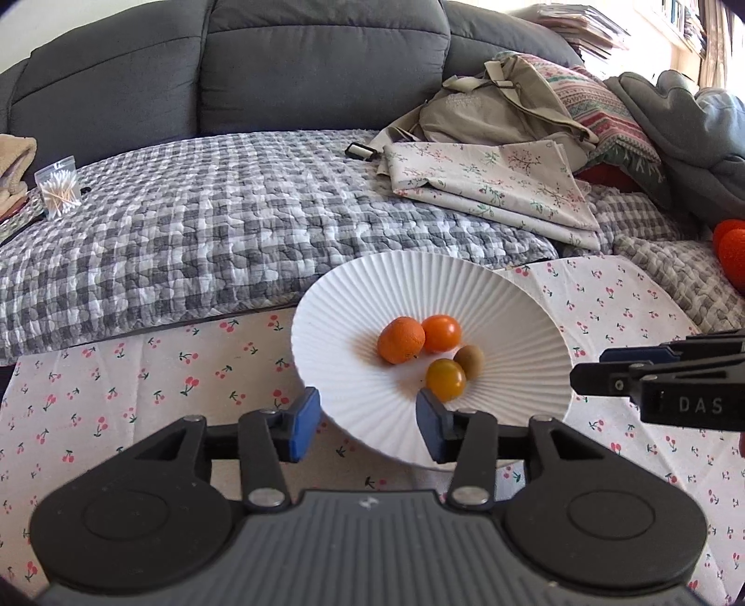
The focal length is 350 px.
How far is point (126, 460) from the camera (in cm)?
6.1
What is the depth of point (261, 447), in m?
0.079
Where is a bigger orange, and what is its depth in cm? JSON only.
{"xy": [402, 339], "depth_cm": 25.1}
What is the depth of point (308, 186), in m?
0.390
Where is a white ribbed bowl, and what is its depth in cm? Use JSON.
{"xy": [368, 396], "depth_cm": 22.8}
